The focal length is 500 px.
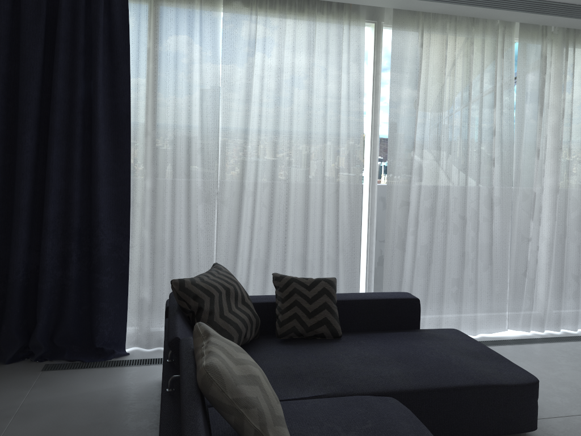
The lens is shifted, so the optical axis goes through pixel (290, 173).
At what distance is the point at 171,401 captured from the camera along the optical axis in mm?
1886

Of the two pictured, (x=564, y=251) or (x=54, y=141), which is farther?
(x=564, y=251)

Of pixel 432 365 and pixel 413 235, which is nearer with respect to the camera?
pixel 432 365

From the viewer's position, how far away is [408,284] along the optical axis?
3.93 metres

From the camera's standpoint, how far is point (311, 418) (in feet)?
6.65

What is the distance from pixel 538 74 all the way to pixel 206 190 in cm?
285

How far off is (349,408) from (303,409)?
0.65ft

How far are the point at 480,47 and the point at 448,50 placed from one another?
0.90 feet

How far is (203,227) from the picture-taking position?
361cm

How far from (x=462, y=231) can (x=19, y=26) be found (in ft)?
11.6

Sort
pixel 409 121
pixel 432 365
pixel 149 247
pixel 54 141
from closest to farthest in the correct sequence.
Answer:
1. pixel 432 365
2. pixel 54 141
3. pixel 149 247
4. pixel 409 121

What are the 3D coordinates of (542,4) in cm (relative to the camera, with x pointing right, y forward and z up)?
(179, 356, 120)

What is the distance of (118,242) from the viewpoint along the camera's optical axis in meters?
3.43

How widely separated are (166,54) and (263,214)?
1343 mm

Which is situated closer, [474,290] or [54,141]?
[54,141]

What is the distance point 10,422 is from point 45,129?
1.76m

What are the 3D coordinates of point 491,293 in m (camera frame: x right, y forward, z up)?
(1.63, 4.07, -0.98)

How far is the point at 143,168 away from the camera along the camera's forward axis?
354 centimetres

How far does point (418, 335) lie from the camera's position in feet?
10.1

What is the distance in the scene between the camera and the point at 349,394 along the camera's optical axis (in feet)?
7.56

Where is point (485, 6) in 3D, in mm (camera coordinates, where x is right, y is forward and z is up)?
(1423, 3658, 1216)

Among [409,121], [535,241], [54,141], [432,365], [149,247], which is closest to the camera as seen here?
[432,365]

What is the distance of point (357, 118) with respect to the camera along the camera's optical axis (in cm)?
385
